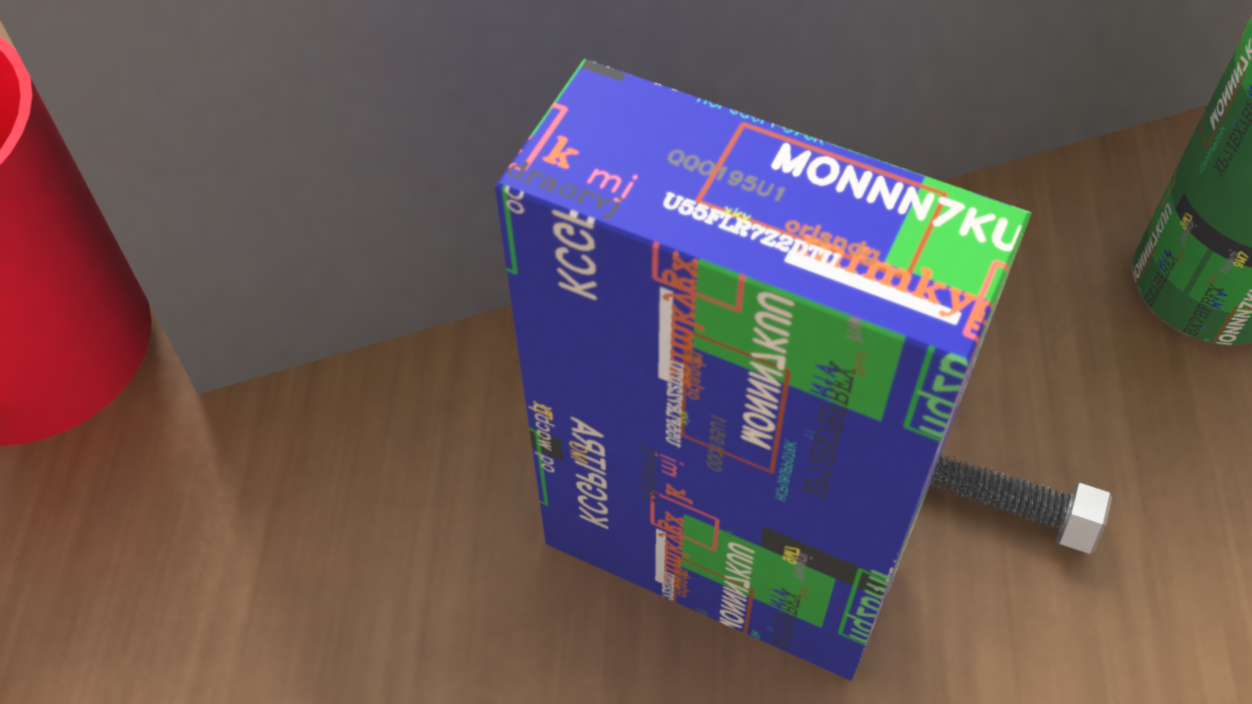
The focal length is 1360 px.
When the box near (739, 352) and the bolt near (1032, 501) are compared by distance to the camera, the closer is the box.
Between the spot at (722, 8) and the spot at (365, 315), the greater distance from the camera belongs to the spot at (365, 315).
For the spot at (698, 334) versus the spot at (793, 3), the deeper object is the spot at (793, 3).
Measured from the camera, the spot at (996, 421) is 43.0 centimetres away.
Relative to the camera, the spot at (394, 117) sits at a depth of 37.0 centimetres.
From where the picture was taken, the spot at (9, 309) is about 38.3 centimetres away.
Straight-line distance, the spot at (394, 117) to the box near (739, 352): 14.2 centimetres.
